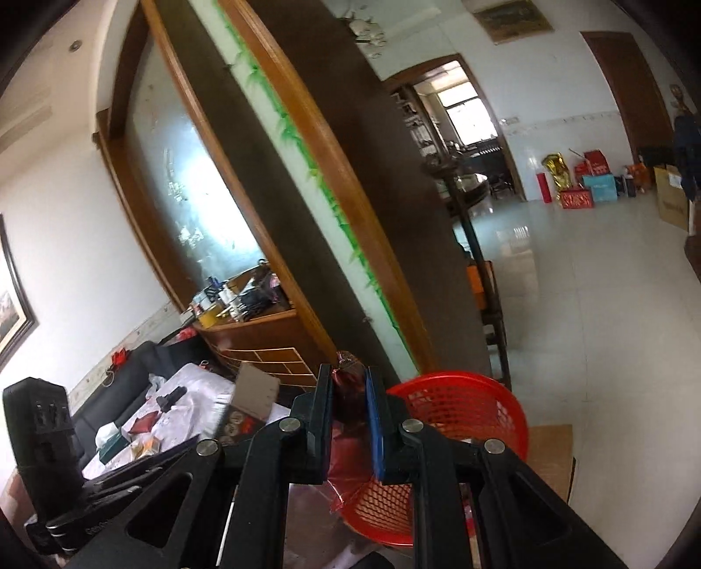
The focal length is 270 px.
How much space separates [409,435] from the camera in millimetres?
75

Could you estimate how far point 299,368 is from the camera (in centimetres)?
79.0

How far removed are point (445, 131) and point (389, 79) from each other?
124.3 centimetres

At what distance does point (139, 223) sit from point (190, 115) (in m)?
1.248

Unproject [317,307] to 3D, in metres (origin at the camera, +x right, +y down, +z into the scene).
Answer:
(-0.065, 0.010, 0.612)

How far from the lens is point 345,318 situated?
0.673m

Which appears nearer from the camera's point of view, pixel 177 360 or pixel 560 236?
pixel 177 360

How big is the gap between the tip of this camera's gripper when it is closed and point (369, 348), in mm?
611

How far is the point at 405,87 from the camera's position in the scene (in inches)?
118.33

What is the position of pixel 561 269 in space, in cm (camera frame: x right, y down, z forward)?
(162.0, -25.5, 152.9)

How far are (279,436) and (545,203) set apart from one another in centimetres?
390.6

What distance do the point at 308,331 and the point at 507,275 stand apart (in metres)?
1.839

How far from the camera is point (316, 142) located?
1.063 feet

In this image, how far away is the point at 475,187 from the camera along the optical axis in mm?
1444

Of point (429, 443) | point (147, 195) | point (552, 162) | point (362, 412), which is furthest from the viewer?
point (552, 162)

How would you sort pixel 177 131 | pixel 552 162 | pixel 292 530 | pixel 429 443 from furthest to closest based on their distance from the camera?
1. pixel 552 162
2. pixel 177 131
3. pixel 292 530
4. pixel 429 443

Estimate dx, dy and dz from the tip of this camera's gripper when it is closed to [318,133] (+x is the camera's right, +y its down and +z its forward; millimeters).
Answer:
(-38, -269, 184)

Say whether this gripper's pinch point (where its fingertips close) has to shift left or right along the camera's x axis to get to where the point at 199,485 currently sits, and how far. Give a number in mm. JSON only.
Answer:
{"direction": "left", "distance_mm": 41}

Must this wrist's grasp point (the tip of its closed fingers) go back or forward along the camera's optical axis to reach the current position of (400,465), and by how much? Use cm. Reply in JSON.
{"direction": "back", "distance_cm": 6.1}

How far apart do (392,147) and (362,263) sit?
0.276m

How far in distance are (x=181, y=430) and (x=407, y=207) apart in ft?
2.415

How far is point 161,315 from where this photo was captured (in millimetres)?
1757

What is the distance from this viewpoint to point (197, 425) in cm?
53.6

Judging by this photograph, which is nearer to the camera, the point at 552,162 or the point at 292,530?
the point at 292,530

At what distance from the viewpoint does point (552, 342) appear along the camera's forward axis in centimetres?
112.2

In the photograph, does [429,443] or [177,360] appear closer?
[429,443]

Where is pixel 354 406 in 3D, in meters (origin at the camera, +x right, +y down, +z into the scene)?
(0.004, 0.045, 0.112)
